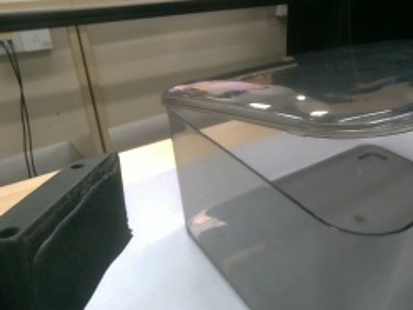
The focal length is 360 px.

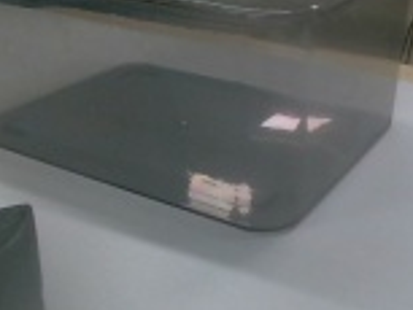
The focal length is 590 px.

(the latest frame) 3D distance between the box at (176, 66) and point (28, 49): 9.2 cm.
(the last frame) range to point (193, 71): 24.5 cm.
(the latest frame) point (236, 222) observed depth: 26.8 cm.
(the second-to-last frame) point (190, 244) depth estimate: 26.0 cm.
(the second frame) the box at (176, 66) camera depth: 24.9 cm.
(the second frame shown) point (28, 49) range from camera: 30.1 cm.
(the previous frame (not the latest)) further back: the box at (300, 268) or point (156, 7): Point (156, 7).
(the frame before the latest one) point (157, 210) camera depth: 29.7 cm.
